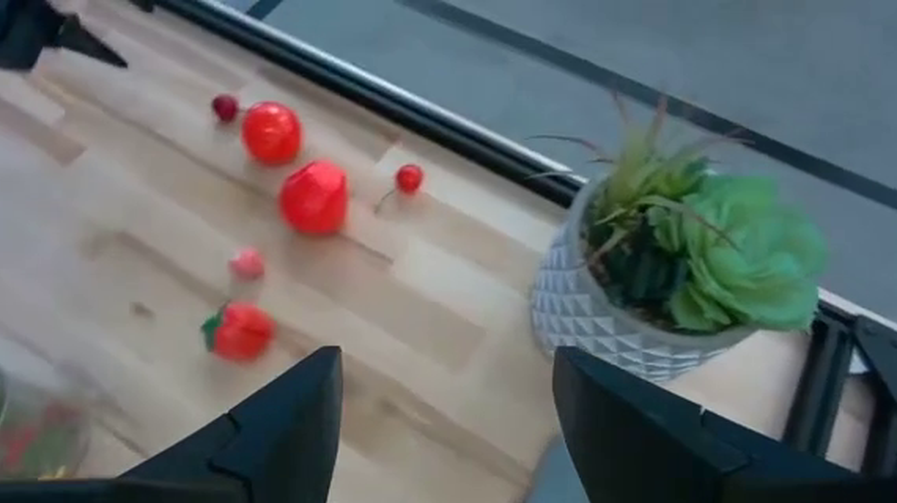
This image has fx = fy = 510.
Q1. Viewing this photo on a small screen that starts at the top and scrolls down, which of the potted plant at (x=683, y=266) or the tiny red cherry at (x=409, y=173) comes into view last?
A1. The potted plant.

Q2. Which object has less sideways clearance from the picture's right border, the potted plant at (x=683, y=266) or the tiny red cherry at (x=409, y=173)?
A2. The potted plant.

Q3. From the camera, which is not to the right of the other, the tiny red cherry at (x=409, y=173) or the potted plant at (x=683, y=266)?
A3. The tiny red cherry.

